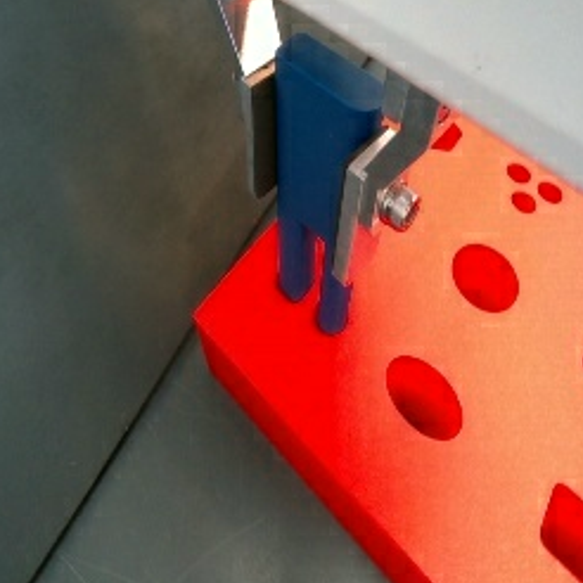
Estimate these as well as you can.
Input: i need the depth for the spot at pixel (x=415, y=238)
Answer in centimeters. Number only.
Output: 21.5
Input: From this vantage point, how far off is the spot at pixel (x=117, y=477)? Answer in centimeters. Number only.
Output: 20.4
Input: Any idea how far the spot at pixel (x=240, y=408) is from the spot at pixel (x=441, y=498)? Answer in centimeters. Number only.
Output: 11.6
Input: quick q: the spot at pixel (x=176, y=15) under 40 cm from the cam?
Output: Yep
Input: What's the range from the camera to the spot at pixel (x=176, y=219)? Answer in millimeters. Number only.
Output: 235
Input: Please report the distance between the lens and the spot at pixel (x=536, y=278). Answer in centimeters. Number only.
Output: 20.4
